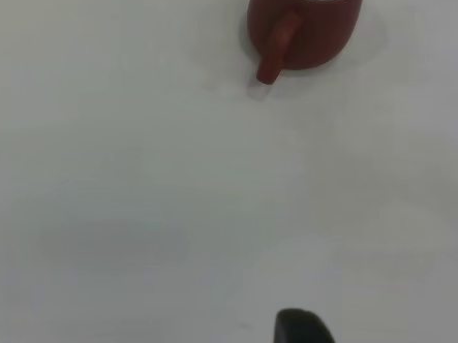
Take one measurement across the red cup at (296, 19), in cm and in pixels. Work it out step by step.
Actual span ≈ 9.3 cm
Endpoints: (247, 19), (357, 19)
Span in pixels = 357 - 247 = 110 px
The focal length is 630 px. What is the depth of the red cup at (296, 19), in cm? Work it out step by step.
Depth = focal length × actual span / span in pixels = 630 × 9.3 / 110 = 53.3 cm
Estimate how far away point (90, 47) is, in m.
0.600
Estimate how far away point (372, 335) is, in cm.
48.4
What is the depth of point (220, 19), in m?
0.613
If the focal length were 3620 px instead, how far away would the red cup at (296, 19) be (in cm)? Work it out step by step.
Depth = focal length × actual span / span in pixels = 3620 × 9.3 / 110 = 306.1 cm
